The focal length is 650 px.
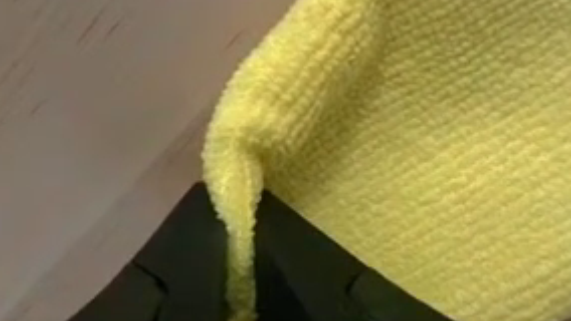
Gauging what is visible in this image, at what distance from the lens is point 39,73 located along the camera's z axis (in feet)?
0.38

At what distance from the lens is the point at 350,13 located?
10.3 cm

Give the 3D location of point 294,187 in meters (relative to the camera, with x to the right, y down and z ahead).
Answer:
(0.001, 0.004, 0.113)

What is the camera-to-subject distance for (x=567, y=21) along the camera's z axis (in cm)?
11.3

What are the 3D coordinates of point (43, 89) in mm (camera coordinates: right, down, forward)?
(-45, -13, 116)

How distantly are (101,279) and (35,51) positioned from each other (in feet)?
0.16

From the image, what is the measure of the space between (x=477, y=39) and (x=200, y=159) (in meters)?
0.05

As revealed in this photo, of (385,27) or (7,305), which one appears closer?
(385,27)

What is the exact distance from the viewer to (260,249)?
8.5 cm

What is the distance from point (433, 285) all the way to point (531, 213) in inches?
0.81

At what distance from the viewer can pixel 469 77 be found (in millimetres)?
114

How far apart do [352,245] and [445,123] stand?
2.6cm

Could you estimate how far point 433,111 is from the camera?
0.380ft

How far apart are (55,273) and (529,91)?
0.10m

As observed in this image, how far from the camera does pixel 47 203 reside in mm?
125

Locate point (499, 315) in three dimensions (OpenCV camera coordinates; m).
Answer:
(0.036, 0.026, 0.122)

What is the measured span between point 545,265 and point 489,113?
0.091ft

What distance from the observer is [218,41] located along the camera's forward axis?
119mm

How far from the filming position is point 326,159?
11.4 centimetres
